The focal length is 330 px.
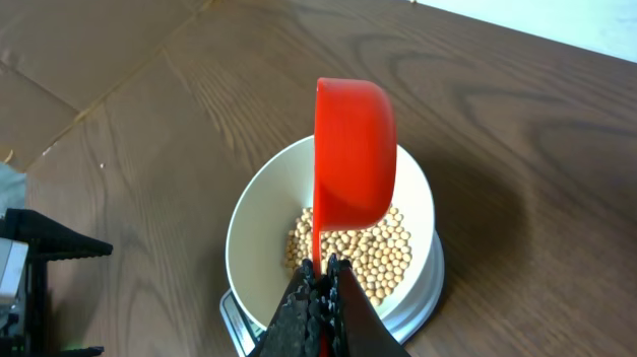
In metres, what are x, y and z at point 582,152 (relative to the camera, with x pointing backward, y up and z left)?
(-0.289, 0.023, -0.231)

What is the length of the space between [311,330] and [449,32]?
18.02 inches

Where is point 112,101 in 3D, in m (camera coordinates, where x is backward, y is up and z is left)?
(-0.788, 0.187, 0.503)

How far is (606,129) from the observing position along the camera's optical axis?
29.0 cm

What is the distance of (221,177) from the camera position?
18.62 inches

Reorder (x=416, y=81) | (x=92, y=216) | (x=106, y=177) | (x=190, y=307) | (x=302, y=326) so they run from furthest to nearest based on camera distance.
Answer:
(x=106, y=177) > (x=92, y=216) > (x=416, y=81) > (x=190, y=307) > (x=302, y=326)

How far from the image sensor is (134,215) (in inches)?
20.39

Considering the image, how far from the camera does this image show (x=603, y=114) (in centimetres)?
29.7

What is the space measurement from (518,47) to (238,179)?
0.379 metres

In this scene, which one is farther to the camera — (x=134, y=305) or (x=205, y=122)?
(x=205, y=122)

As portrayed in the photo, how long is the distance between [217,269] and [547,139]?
1.227ft

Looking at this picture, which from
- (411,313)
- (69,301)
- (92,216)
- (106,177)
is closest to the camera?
(411,313)

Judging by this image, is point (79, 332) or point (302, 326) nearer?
point (302, 326)

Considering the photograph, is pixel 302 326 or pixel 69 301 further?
pixel 69 301

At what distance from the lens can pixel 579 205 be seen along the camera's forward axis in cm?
27.0

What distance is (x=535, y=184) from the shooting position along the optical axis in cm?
29.2

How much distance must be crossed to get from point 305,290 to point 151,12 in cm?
90.9

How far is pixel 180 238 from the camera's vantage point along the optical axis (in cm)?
44.7

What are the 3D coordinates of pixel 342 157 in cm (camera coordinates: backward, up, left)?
(-10.4, 0.7, -0.8)

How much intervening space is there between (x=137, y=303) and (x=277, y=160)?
11.48 inches

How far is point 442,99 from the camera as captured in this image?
38.0 cm

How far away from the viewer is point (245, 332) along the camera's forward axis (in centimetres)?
32.0
